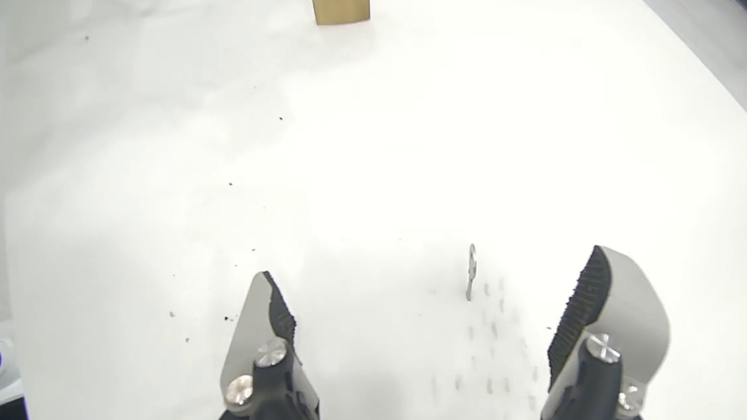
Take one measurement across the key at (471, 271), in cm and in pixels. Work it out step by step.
Actual size ≈ 3.4 cm
Opposite edges: (469, 300), (474, 243)
Apparent size = √((474 − 469)² + (300 − 243)²) = 57 px
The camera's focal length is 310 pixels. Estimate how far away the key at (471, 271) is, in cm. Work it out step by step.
Depth = focal length × actual size / apparent size = 310 × 3.4 / 57 = 18.5 cm
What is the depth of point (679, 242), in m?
0.21
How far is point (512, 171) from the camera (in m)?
0.22
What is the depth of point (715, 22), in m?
1.64
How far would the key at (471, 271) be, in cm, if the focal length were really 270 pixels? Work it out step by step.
Depth = focal length × actual size / apparent size = 270 × 3.4 / 57 = 16.1 cm
